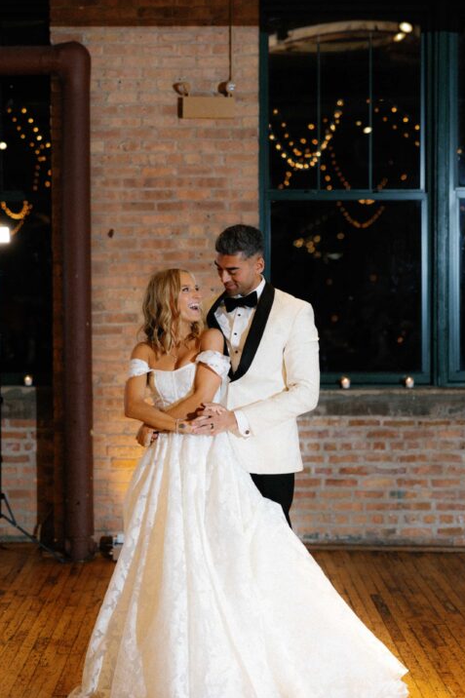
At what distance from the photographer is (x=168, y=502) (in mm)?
3696

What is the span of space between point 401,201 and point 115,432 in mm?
2209

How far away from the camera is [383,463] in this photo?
623 cm

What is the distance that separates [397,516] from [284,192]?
204 centimetres

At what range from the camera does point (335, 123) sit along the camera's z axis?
6.38 metres

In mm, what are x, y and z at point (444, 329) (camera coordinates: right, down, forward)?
(1279, -115, 6393)

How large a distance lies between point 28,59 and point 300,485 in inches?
114

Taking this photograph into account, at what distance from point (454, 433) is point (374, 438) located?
1.55 feet

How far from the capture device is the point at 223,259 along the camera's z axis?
3.94 m

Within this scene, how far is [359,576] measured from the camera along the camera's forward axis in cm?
564

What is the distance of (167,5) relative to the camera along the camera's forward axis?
612 cm

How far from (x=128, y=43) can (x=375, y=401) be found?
254 cm

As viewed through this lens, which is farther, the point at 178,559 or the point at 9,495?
the point at 9,495

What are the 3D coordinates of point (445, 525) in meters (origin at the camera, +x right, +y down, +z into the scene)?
(1.26, 1.05, 6.24)

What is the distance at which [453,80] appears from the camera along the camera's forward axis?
20.9 ft

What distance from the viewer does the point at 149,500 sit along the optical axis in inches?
147

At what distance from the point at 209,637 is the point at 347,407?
2.87 m

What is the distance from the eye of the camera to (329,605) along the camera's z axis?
371 cm

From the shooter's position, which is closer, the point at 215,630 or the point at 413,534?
the point at 215,630

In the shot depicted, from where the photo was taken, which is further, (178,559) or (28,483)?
(28,483)

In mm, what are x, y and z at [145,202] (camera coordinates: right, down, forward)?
(-506, -856, 6173)
